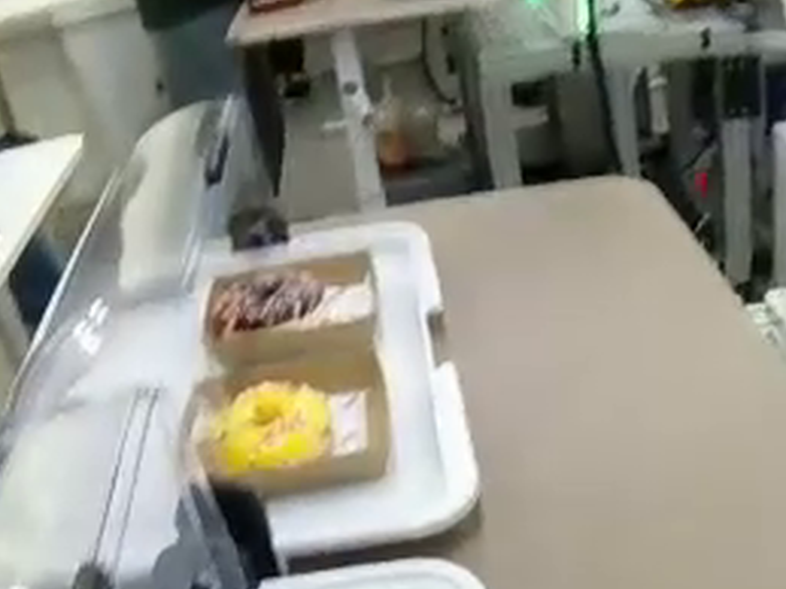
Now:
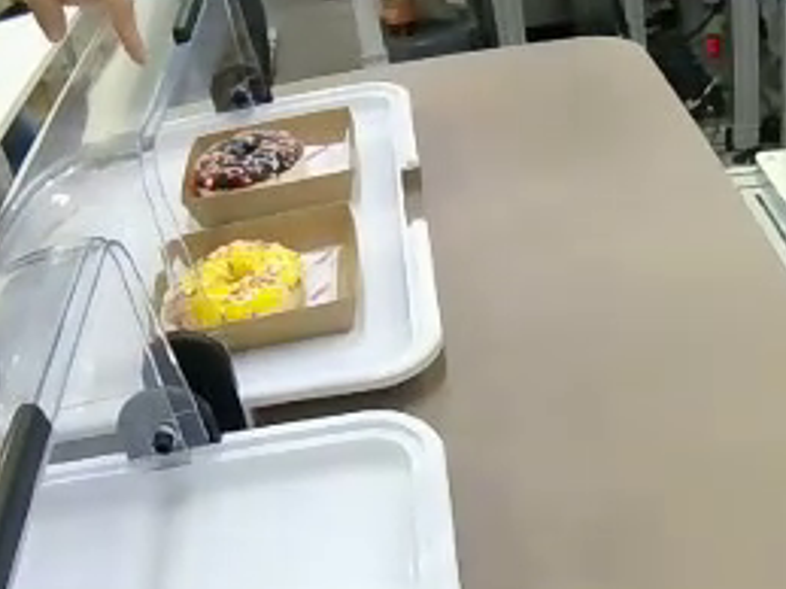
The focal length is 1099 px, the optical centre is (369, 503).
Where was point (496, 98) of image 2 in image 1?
[512, 240]
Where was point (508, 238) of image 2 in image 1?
[536, 383]
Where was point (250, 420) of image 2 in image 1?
[285, 569]
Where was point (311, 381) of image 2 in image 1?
[346, 529]
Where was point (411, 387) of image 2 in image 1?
[449, 536]
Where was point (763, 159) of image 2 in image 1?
[772, 297]
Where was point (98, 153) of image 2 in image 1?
[132, 294]
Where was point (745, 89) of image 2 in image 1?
[736, 224]
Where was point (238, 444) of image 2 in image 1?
out of view
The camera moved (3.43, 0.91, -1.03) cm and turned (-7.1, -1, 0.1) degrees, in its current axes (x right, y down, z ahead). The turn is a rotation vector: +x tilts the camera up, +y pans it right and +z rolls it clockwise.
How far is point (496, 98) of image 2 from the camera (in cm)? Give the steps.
In image 1: (512, 240)
Lens distortion: too large to triangulate
Depth by eye ~ 96.6 cm
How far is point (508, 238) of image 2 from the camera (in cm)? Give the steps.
In image 1: (536, 383)
Lens distortion: small
Without the rotation = (536, 383) rotated by (7.1, 1, -0.1) degrees = (559, 242)
Shift in x = 559 - 508 = 51 px
Pixels from centre = 559 - 369 = 190 px
Depth = (focal length * move right - pixels from centre * move ahead) / shift = (1099 * 3.43 - 190 * (-1.03)) / 51 = (3769.57 - (-195.7)) / 51 = 3965.27 / 51 = 77.8 cm
